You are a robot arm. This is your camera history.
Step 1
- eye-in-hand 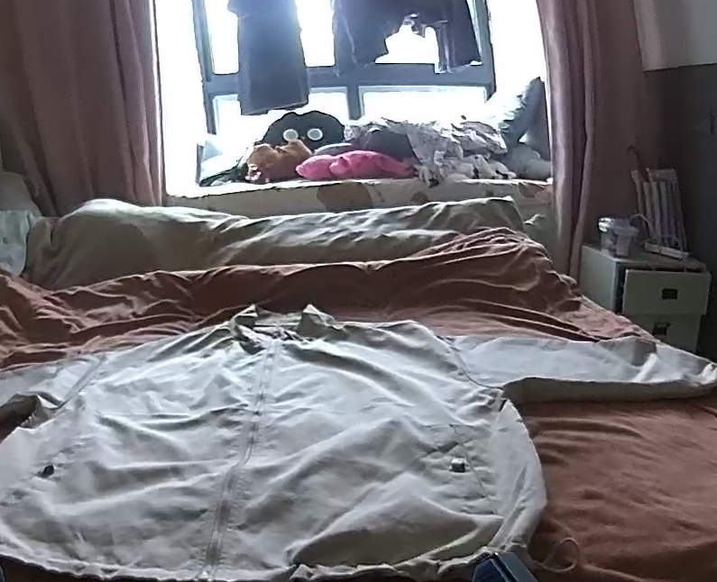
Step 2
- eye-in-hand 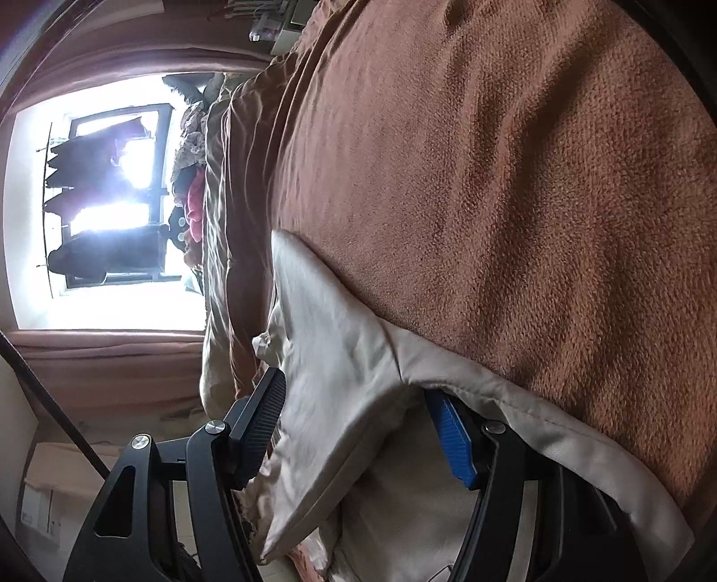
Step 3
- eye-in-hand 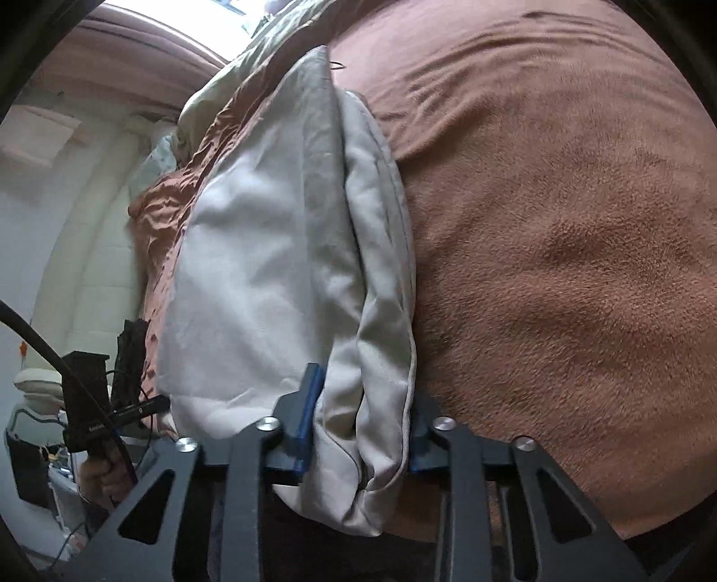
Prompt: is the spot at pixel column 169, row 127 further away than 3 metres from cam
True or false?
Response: False.

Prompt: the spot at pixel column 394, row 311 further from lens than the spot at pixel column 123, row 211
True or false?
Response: False.

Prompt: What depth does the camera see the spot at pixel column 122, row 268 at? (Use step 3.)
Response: 0.86 metres.

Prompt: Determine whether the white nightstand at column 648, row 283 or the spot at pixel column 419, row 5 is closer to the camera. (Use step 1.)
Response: The white nightstand at column 648, row 283.

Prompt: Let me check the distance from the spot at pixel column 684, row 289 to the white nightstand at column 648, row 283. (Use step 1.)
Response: 0.17 metres.

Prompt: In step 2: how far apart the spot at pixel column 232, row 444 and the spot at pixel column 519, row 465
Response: 0.08 metres.

